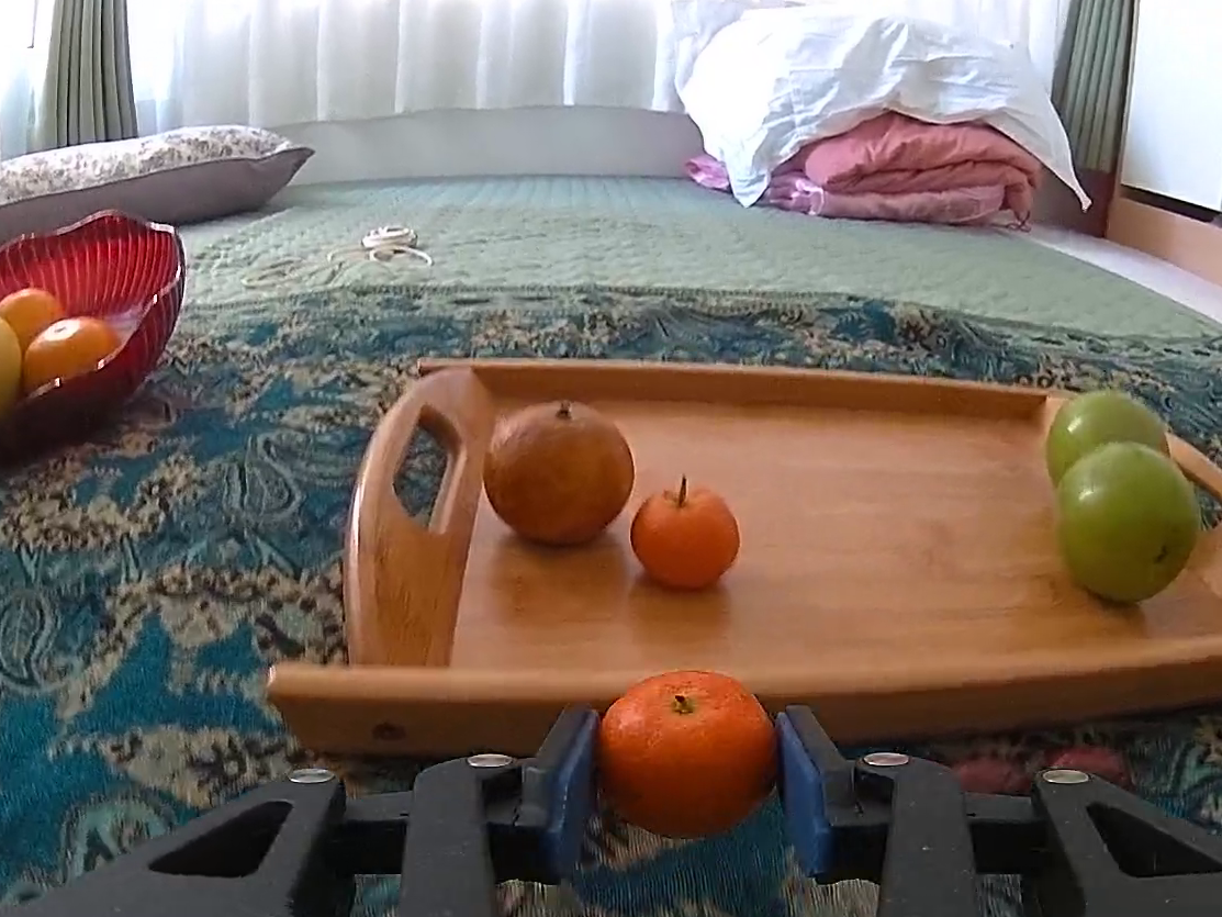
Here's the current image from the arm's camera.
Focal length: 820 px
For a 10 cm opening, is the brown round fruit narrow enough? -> Yes
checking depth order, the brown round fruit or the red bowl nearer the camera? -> brown round fruit
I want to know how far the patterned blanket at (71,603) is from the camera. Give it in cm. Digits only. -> 23.7
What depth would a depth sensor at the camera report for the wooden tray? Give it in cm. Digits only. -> 31.5
